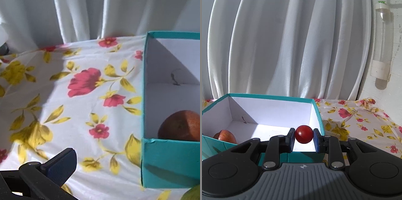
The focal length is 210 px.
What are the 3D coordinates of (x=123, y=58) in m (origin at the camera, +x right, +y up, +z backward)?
(0.051, 0.091, -0.451)

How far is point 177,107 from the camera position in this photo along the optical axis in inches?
13.02

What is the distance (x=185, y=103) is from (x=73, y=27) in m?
0.31

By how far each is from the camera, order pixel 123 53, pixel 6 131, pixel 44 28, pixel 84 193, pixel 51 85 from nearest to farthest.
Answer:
pixel 84 193
pixel 6 131
pixel 51 85
pixel 123 53
pixel 44 28

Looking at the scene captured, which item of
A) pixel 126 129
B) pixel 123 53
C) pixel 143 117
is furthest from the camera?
pixel 123 53

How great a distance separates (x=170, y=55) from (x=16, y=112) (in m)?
0.30

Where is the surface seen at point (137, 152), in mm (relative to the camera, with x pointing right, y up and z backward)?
(51, -75, -285)

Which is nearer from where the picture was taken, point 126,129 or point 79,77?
point 126,129

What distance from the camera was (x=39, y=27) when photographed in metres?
0.50

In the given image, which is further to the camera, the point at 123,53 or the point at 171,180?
the point at 123,53

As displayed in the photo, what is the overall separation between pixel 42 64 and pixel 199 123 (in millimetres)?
380

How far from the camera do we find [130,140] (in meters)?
0.30

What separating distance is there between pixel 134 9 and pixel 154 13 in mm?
51

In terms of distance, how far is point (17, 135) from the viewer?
338 mm

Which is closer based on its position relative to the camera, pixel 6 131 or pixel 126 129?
pixel 126 129

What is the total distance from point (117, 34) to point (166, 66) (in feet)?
0.66

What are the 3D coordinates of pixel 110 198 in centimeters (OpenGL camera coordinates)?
(1.0, -12.4, -24.1)

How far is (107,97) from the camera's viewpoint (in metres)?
0.37

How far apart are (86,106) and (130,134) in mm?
99

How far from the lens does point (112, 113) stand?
345 millimetres

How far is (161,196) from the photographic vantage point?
230 millimetres

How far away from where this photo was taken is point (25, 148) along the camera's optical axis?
0.30 metres

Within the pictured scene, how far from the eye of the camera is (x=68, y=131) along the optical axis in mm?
332
